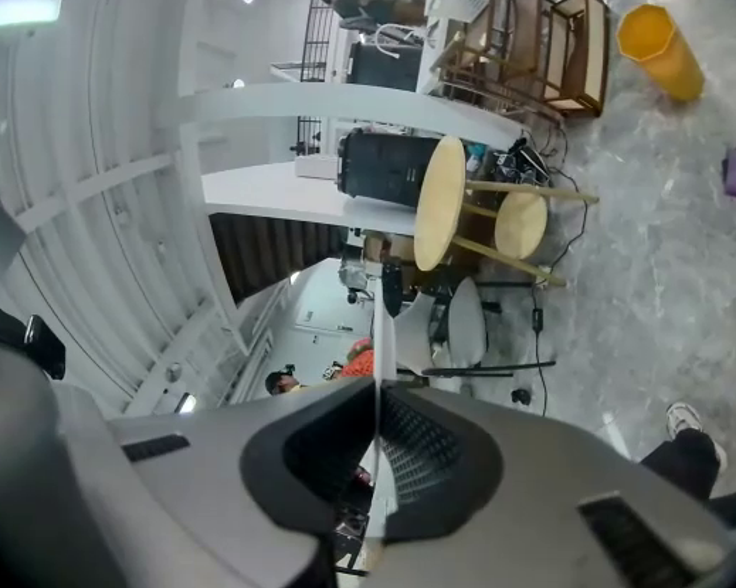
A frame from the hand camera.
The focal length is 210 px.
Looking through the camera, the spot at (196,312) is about 84 inches away.
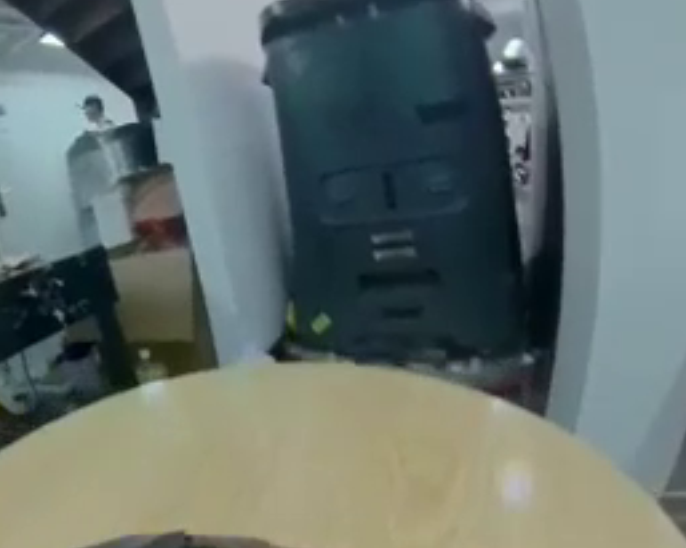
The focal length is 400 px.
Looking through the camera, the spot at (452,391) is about 15 inches away.
